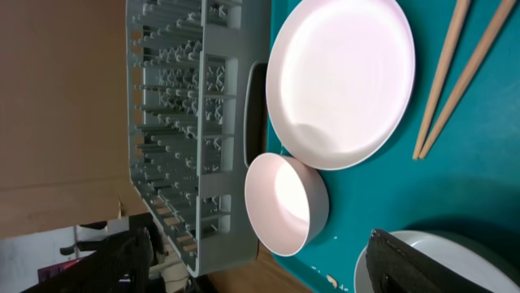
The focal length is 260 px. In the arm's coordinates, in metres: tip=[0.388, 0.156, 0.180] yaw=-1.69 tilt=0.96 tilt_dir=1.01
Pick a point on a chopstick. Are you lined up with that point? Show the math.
Chopstick: pixel (497, 24)
Where the gripper would land if lowered vertically: (442, 179)
Offset right in the image: about 0.028 m
Offset up in the image: about 0.108 m
Image right, in the arm's axes = (cos(yaw), sin(yaw)) = (cos(-1.69), sin(-1.69)) = (-0.119, -0.993)
Image up, in the arm's axes = (-sin(yaw), cos(yaw)) = (0.993, -0.119)
Move = offset right * image right + offset up * image up = 0.028 * (-0.119, -0.993) + 0.108 * (0.993, -0.119) = (0.104, -0.041) m
New position = tip + move = (0.388, 0.156) + (0.104, -0.041) = (0.492, 0.115) m
Length of the move = sqrt(0.104^2 + (-0.041)^2) = 0.112 m
Lined up (within 0.02 m)? 0.112 >= 0.02, so no
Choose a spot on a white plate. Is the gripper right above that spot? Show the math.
White plate: pixel (342, 67)
Where the gripper would land if lowered vertically: (442, 179)
Offset right in the image: about -0.096 m
Offset up in the image: about 0.102 m
Image right, in the arm's axes = (cos(yaw), sin(yaw)) = (cos(-1.69), sin(-1.69)) = (-0.119, -0.993)
Image up, in the arm's axes = (-sin(yaw), cos(yaw)) = (0.993, -0.119)
Move = offset right * image right + offset up * image up = -0.096 * (-0.119, -0.993) + 0.102 * (0.993, -0.119) = (0.113, 0.083) m
New position = tip + move = (0.388, 0.156) + (0.113, 0.083) = (0.501, 0.239) m
Length of the move = sqrt(0.113^2 + 0.083^2) = 0.140 m
Lined up (within 0.02 m)? 0.140 >= 0.02, so no
